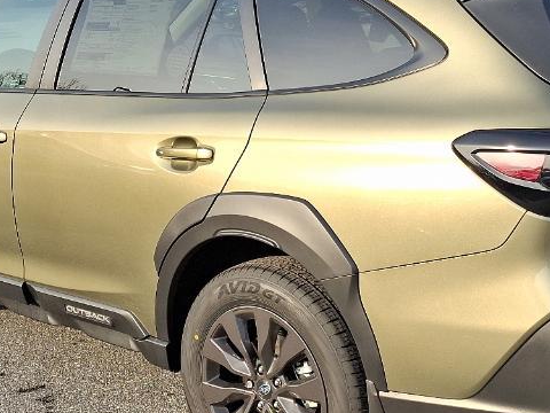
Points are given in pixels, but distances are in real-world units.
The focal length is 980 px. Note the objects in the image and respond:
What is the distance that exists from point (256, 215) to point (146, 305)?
691 mm

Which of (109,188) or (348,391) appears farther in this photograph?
(109,188)

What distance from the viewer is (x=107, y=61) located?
3606mm

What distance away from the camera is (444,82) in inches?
104

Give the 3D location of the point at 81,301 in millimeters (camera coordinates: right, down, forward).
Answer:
(-711, 349, 3614)

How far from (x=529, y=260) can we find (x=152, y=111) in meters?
1.46

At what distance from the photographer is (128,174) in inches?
130

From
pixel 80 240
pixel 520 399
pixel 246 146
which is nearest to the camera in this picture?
pixel 520 399

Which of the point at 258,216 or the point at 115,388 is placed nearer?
the point at 258,216

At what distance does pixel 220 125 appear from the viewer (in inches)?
121

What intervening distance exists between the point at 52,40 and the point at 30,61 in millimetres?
135

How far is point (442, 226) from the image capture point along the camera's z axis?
251cm

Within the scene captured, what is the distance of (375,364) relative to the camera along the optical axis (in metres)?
2.71

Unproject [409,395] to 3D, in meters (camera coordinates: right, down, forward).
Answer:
(0.37, 0.52, 2.67)

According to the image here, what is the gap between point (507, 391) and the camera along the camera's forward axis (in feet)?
8.21

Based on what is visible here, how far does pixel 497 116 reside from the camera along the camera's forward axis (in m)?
2.50

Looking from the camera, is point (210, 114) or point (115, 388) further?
point (115, 388)

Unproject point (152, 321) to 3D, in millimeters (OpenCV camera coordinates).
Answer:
(-421, 398, 3379)

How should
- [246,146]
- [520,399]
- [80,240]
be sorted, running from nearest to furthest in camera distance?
[520,399] < [246,146] < [80,240]

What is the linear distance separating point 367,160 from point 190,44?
96 cm

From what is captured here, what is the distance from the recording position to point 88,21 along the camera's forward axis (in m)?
3.71

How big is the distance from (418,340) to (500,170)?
20.1 inches

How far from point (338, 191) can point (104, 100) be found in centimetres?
115
